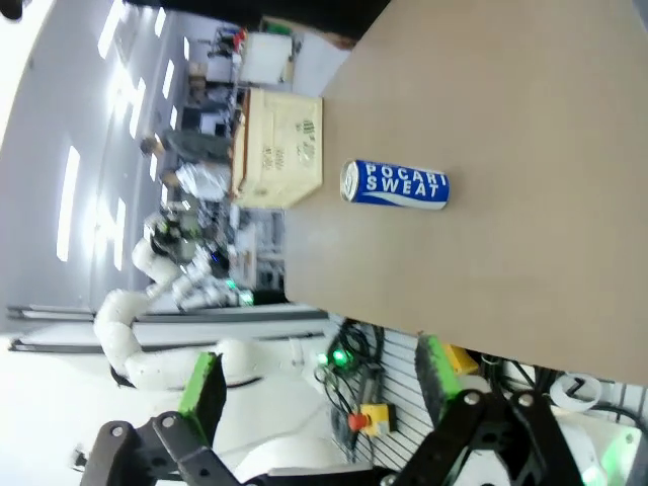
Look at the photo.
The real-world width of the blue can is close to 4.9 cm.
